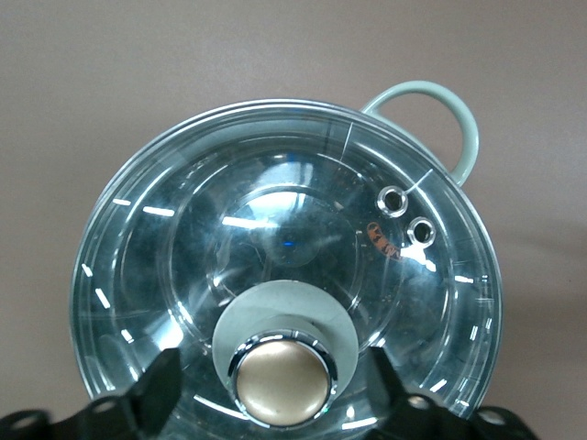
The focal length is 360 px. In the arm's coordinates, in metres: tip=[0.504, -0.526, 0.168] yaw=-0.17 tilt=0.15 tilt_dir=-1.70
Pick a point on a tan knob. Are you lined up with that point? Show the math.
Tan knob: pixel (282, 379)
Spot straight below the gripper: (274, 358)
Error right in the picture ≈ 0.004 m
Error up in the picture ≈ 0.005 m (as if seen from straight overhead; perspective puts the point's pixel below the landing spot)
Picture right, in the arm's axes = (cos(yaw), sin(yaw)) = (cos(-0.17), sin(-0.17)) = (0.986, -0.169)
Picture up, in the arm's axes = (-sin(yaw), cos(yaw)) = (0.169, 0.986)
Move = error right × picture right + error up × picture up = 0.004 × (0.986, -0.169) + 0.005 × (0.169, 0.986) = (0.005, 0.004) m
Goal = tip + move = (0.504, -0.526) + (0.005, 0.004) = (0.509, -0.522) m
Length of the move = √(0.005² + 0.004²) = 0.006 m
Lined up (within 0.02 m)? 0.006 < 0.02, so yes
